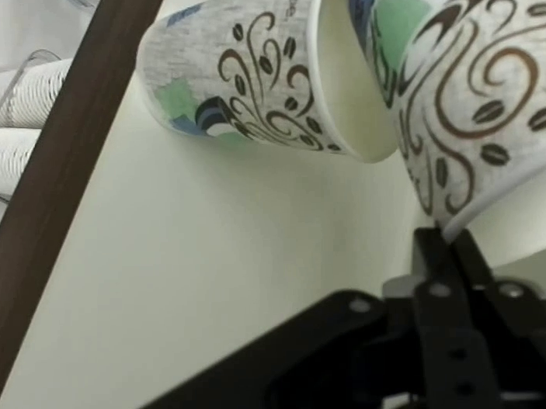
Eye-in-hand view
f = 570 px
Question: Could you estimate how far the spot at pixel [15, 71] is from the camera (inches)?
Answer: The spot at pixel [15, 71] sits about 34.6 in away.

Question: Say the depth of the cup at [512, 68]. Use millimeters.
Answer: Maybe 134 mm.

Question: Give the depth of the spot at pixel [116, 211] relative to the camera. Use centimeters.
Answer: Approximately 27.3 cm.

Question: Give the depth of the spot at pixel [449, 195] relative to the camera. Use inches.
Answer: Approximately 5.6 in.

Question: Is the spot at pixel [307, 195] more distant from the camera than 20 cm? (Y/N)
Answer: Y

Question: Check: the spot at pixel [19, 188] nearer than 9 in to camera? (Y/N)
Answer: N

